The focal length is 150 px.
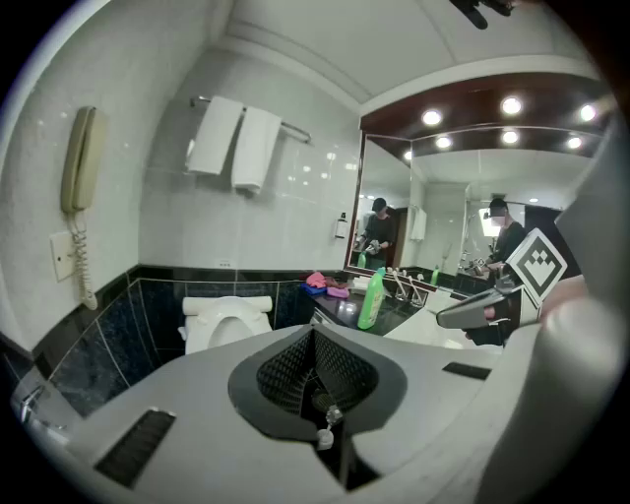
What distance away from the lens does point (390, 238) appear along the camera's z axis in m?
1.043

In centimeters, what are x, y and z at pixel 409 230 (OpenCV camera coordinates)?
(75.4, -14.9, 104.9)

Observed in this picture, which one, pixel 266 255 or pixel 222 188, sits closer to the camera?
pixel 222 188

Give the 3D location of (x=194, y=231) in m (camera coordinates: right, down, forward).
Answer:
(-0.505, -0.076, 0.533)

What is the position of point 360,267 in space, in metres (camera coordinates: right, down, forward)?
(0.337, 0.124, 1.022)

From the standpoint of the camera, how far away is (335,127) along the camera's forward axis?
80.6 cm

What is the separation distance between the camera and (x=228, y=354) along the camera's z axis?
2.49 inches

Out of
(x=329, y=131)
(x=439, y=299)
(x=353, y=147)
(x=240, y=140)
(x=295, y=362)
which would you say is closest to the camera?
(x=295, y=362)

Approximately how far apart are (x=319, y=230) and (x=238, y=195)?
47.5 centimetres

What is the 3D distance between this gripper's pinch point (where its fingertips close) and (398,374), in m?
0.070

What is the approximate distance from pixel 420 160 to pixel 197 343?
1.757 m

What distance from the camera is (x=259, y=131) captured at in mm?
512

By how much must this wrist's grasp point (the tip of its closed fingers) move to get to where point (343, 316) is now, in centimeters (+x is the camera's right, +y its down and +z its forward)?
(11.7, 22.7, 47.7)

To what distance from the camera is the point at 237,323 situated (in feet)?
1.624

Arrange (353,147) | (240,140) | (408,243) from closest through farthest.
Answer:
(240,140) < (353,147) < (408,243)

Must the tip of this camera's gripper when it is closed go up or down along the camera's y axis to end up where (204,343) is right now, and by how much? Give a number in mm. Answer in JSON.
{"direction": "down", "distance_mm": 265}

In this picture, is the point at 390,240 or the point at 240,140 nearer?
the point at 240,140

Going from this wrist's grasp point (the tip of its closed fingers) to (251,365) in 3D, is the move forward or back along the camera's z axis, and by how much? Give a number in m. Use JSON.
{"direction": "back", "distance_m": 0.055}

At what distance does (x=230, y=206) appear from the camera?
59.7 centimetres

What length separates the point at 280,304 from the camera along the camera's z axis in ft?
2.686

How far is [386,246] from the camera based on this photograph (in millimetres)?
1043

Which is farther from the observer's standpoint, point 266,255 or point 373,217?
point 373,217

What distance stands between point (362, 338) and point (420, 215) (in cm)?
131.0

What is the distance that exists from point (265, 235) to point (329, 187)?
477mm

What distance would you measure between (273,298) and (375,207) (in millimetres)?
919

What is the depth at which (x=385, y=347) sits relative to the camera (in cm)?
7.0

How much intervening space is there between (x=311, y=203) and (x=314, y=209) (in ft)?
0.125
